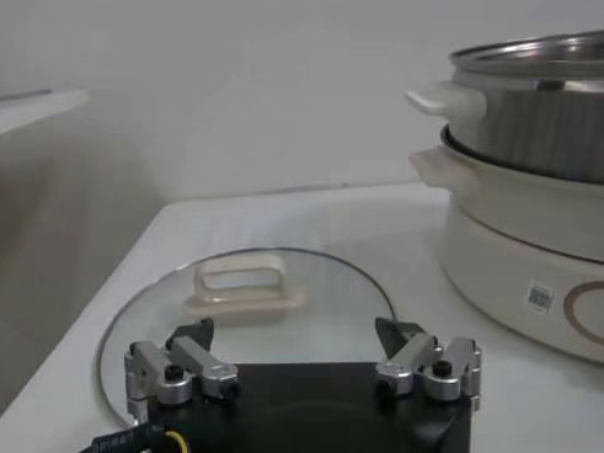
The point at <119, 335> appears at a camera distance of 38.6 cm.
Comparing how far the point at <364, 341> and the point at <137, 252> are from the camera, the nearer is the point at <364, 341>.
The camera depth at the point at <231, 177> is 69.9 cm.
